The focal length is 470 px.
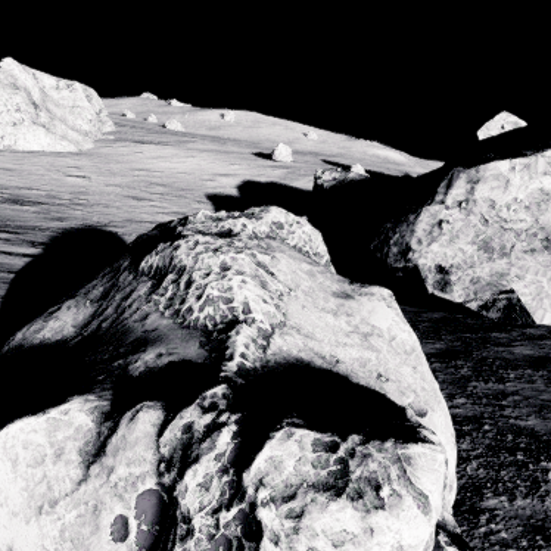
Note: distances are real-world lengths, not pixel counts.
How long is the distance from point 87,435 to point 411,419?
6.78 ft

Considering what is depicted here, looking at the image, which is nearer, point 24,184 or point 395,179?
point 395,179

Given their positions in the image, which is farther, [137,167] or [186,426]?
[137,167]

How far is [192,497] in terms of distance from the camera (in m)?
2.40

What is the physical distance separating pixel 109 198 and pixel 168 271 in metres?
28.5

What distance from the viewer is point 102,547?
2.73 m

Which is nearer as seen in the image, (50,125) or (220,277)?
(220,277)

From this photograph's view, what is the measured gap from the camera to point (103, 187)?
110 ft

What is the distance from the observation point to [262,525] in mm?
2115

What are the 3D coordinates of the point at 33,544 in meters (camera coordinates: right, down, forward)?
(-1.48, 1.65, 2.91)

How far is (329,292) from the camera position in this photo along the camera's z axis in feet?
18.2

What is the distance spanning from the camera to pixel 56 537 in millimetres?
2856

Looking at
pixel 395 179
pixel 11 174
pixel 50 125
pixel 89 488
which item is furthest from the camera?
pixel 50 125

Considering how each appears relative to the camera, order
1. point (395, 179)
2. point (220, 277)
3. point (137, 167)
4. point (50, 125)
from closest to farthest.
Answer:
point (220, 277), point (395, 179), point (137, 167), point (50, 125)

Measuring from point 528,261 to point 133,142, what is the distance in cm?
4449

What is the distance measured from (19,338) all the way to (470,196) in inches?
501

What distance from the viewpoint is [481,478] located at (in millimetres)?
5406

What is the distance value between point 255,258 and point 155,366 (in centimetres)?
182

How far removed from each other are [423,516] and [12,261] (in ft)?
56.3

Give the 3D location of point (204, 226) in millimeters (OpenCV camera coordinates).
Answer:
(-905, -627, 6231)

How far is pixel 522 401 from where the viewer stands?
8059mm

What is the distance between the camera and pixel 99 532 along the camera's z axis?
276cm

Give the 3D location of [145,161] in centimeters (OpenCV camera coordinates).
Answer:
(-1130, -994, 4290)
